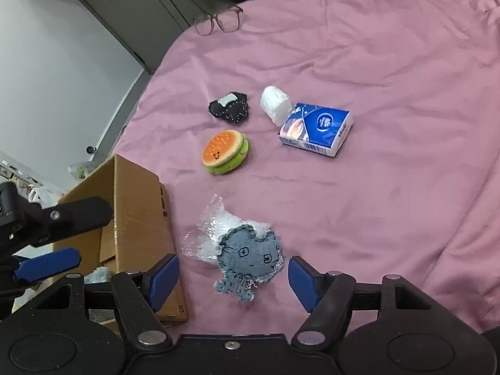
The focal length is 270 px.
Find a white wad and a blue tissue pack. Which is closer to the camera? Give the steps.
White wad: pixel (275, 104), depth: about 31.1 cm
Blue tissue pack: pixel (317, 128), depth: about 27.0 cm
Depths: 27.0 < 31.1
Answer: blue tissue pack
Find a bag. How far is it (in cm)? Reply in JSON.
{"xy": [214, 227], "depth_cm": 27.9}
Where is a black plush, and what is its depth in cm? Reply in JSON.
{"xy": [230, 108], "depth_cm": 36.9}
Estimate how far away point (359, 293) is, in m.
0.08
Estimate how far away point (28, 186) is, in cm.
147.2
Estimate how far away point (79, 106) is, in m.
1.26
